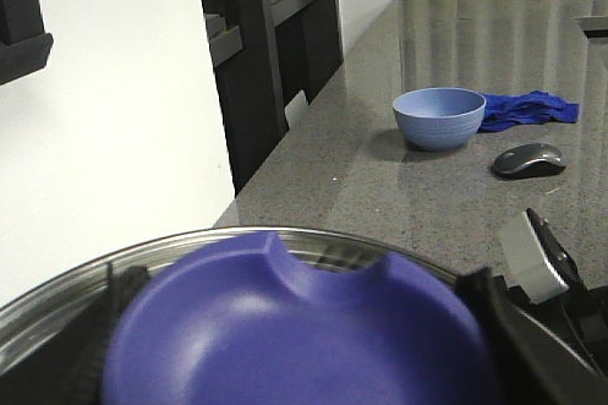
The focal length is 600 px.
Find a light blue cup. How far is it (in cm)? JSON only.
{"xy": [441, 126], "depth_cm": 89.9}
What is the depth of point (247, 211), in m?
0.828
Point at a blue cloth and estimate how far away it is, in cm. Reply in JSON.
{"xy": [505, 111], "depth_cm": 101.8}
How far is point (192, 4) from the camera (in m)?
0.743
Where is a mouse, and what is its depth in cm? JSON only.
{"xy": [535, 159], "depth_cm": 82.5}
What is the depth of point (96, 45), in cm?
56.0
